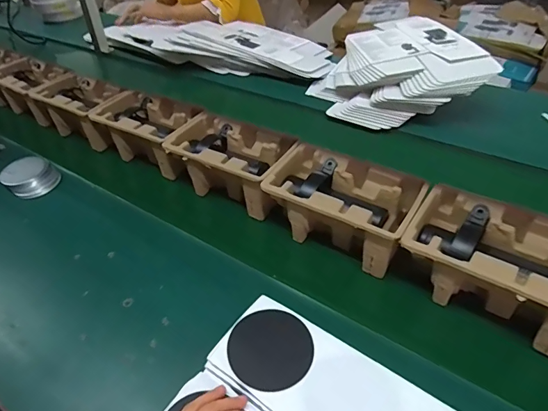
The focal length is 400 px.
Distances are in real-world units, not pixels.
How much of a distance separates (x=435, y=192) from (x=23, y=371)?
62.8 cm

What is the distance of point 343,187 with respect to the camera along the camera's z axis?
26.20 inches

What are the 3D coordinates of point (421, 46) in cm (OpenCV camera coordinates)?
(38.1, -41.6, 105.9)

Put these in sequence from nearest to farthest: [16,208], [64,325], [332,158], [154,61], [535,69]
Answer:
1. [64,325]
2. [332,158]
3. [16,208]
4. [154,61]
5. [535,69]

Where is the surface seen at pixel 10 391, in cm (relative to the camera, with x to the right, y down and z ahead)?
(-34.2, 24.1, 50.9)

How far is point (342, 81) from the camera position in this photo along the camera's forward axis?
3.486 feet

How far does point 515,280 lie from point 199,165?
0.497 metres

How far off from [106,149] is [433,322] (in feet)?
2.493

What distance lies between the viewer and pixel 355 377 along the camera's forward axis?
0.439 m

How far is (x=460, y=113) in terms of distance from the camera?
1.007 m

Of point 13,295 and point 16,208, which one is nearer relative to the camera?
point 13,295

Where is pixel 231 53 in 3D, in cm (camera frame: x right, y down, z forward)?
(-12.8, -44.9, 115.8)

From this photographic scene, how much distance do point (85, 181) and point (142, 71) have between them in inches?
28.67

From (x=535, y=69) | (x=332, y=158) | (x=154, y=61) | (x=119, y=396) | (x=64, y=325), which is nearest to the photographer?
(x=119, y=396)

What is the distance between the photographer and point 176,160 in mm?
779

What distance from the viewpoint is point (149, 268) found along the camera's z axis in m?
0.629

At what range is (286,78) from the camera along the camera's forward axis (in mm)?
1165

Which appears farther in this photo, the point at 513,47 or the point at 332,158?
the point at 513,47

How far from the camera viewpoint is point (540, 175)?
0.943 m

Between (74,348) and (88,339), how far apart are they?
2.1 cm

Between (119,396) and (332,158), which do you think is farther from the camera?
(332,158)

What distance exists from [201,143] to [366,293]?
15.73 inches

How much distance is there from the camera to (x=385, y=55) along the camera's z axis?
1056 millimetres
